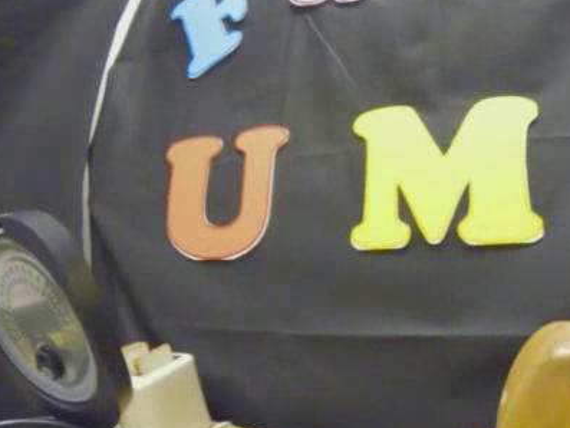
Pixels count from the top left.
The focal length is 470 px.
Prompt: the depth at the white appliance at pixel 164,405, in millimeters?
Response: 654 millimeters

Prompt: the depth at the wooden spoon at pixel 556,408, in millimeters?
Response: 72 millimeters

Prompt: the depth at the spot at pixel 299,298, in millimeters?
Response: 851 millimeters

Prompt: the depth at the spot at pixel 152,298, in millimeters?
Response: 996 millimeters

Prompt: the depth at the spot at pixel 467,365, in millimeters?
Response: 684 millimeters

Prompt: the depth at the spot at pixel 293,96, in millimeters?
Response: 936 millimeters

